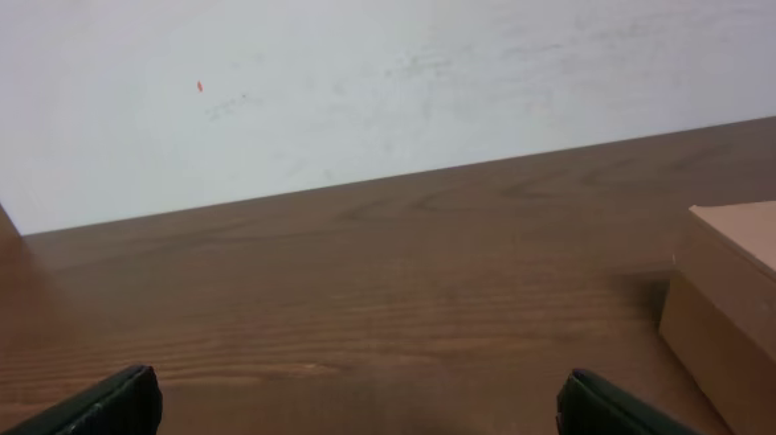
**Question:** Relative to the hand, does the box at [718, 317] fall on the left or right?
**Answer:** Right.

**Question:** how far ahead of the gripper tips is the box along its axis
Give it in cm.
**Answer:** 12.2 cm.

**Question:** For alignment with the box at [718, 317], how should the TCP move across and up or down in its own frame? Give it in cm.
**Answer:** Right: 20.2 cm and down: 7.1 cm.

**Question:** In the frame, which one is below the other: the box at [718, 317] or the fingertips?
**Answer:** The fingertips.

